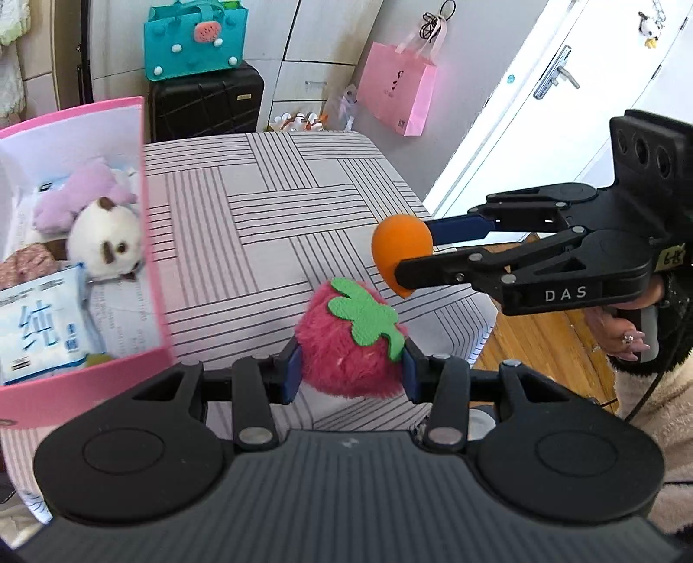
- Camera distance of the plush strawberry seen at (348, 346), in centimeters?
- 13.4 cm
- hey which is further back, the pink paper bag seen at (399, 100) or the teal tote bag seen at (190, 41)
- The pink paper bag
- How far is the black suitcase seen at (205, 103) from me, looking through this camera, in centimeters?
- 78.3 cm
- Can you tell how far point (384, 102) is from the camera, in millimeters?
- 1008 mm
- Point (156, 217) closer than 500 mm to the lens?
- Yes
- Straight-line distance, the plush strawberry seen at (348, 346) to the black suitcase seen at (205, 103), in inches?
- 36.2 in
